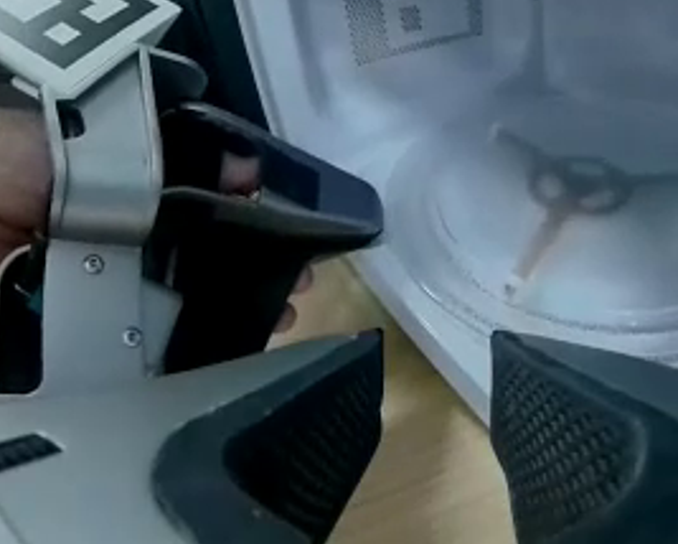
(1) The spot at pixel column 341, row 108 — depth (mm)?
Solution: 262
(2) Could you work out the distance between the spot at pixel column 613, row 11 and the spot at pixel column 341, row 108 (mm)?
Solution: 231
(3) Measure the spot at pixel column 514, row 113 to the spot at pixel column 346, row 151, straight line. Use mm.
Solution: 144
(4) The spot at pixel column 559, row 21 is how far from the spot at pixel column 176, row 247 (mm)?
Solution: 338
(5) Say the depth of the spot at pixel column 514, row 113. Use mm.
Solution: 272
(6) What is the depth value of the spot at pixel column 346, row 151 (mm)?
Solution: 276
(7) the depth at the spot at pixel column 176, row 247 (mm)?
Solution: 148
